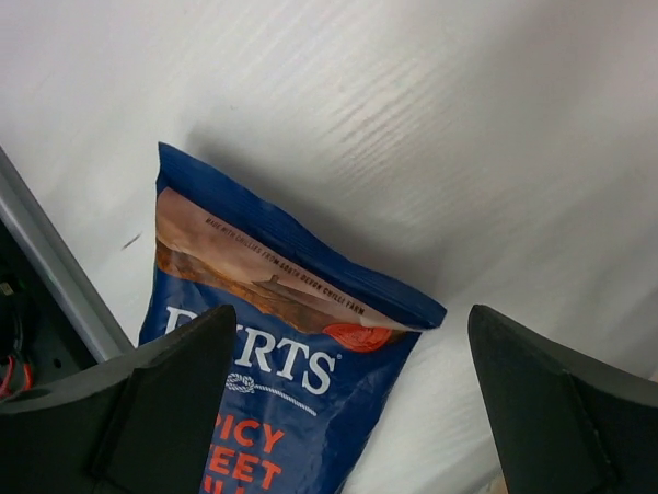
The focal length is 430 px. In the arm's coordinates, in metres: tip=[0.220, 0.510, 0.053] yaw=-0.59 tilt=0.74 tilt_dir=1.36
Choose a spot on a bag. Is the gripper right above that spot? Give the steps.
Bag: at (330, 330)
Spot straight below the gripper: (360, 304)
Offset right in the image ≈ -0.016 m
Offset up in the image ≈ -0.016 m
Image right, in the arm's axes = (cos(yaw), sin(yaw)) = (cos(-0.59), sin(-0.59)) = (0.831, -0.556)
Image up, in the arm's axes = (-sin(yaw), cos(yaw)) = (0.556, 0.831)
Move = offset right × image right + offset up × image up = -0.016 × (0.831, -0.556) + (-0.016) × (0.556, 0.831) = (-0.022, -0.004) m
Target = tip + move = (0.220, 0.510) + (-0.022, -0.004) = (0.198, 0.506) m
Distance to move = √((-0.022)² + (-0.004)²) = 0.022 m
Lined up (within 0.02 m)? 0.022 ≥ 0.02, so no
